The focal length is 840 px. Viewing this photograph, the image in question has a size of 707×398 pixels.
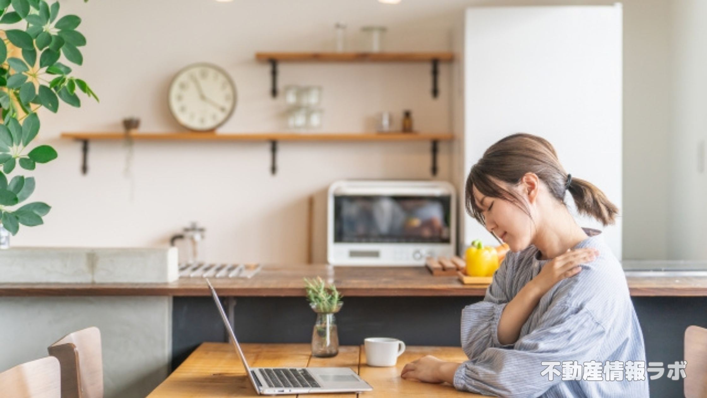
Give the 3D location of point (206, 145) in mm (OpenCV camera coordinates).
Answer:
(-840, -305, 4789)

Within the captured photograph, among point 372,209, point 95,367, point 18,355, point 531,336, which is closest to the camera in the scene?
point 531,336

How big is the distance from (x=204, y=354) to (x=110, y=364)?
1.30 feet

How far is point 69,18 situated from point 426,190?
2335mm

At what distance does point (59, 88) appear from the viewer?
248 centimetres

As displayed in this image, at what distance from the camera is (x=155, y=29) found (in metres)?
4.76

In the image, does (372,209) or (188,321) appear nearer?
(188,321)

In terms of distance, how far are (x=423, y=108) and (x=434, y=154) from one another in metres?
0.28

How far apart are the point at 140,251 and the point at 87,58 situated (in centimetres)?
243

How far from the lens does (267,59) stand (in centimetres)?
466

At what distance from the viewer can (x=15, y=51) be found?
14.2 ft

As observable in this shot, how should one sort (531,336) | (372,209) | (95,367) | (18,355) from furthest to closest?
(372,209) → (18,355) → (95,367) → (531,336)

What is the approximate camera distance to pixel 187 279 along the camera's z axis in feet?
9.34

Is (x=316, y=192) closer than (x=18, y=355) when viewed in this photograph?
No

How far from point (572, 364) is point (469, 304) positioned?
0.92 metres

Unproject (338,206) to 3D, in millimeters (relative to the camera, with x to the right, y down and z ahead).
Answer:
(-80, 39, 4371)

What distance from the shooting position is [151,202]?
15.7ft

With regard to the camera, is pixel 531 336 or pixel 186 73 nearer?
pixel 531 336

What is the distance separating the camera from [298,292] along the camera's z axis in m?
2.65

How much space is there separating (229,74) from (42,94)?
91.2 inches

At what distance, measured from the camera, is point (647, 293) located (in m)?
2.60

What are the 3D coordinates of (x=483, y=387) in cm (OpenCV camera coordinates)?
(30, 43, 192)

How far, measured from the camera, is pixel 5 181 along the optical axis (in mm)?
2373
